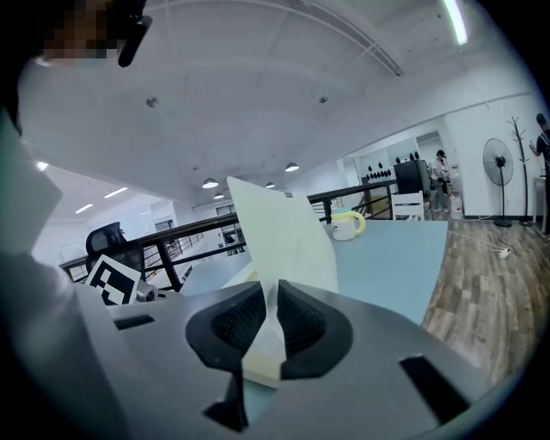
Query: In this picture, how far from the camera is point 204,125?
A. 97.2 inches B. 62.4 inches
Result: A
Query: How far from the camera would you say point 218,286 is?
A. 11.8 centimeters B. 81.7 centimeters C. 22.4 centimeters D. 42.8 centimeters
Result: D
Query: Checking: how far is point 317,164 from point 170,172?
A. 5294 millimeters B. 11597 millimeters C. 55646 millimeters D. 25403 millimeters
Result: A
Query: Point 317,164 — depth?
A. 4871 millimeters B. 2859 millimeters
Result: A
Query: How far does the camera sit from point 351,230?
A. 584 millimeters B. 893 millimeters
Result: A
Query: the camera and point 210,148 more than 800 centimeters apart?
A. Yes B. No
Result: B
